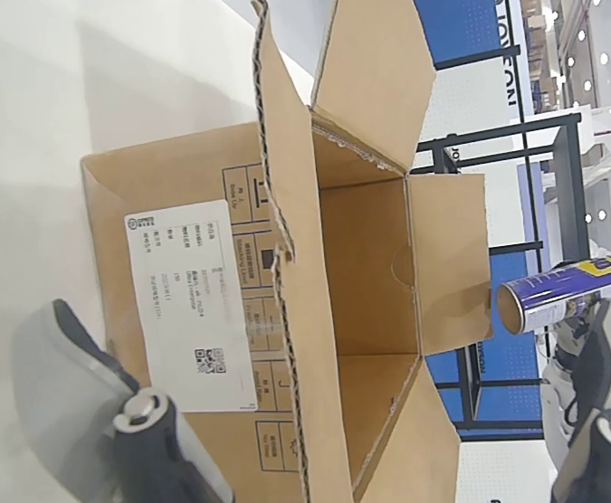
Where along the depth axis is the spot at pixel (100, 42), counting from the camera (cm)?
about 33.9 cm
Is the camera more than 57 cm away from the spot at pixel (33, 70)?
no
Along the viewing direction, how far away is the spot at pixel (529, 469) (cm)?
about 299.8 cm
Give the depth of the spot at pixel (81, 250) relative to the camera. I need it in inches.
about 12.0 in
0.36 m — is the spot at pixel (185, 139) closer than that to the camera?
yes
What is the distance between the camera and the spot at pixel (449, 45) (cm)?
about 312.9 cm
